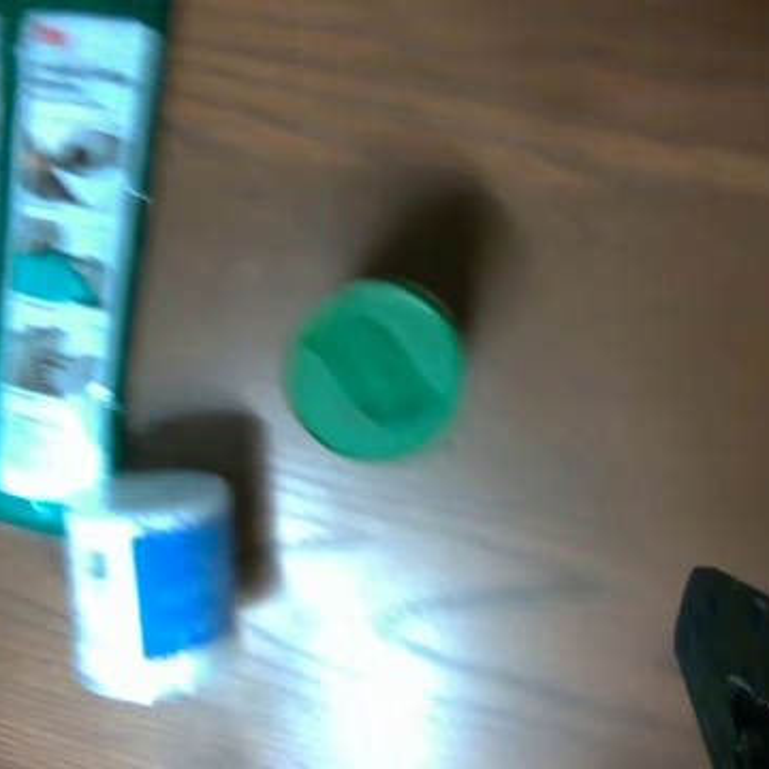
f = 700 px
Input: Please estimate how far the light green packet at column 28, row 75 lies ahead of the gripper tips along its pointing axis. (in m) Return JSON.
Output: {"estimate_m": 0.287}
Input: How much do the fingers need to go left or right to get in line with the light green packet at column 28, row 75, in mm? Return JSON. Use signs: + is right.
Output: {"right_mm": -138}
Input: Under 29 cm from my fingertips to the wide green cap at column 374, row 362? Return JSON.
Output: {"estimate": true}
